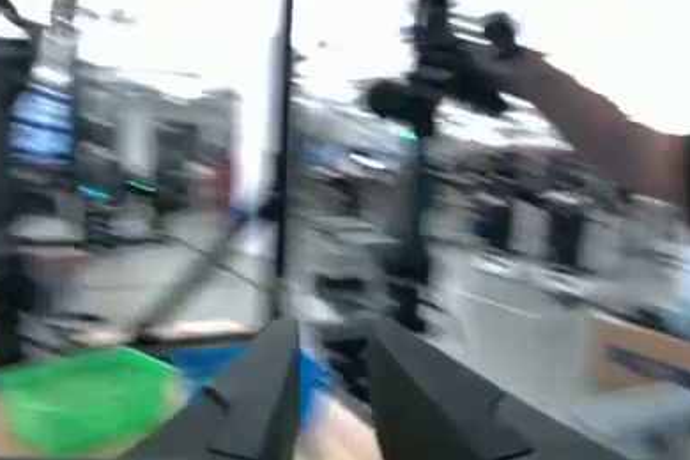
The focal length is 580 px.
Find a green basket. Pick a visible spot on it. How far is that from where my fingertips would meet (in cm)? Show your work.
Where the fingertips would meet: at (343, 347), depth ~ 11.0 cm
Green basket: at (103, 416), depth ~ 56.7 cm
Forward = object depth - fingertip depth = 56.7 - 11.0 = 45.7 cm
Right of the fingertips ~ -19.6 cm
Down from the fingertips ~ 15.0 cm
Distance = sqrt(forward**2 + right**2 + down**2) = sqrt(45.7**2 + (-19.6)**2 + 15.0**2) = 51.9 cm
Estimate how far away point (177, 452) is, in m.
0.059
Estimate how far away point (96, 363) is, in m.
0.678
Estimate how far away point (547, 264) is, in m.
3.436
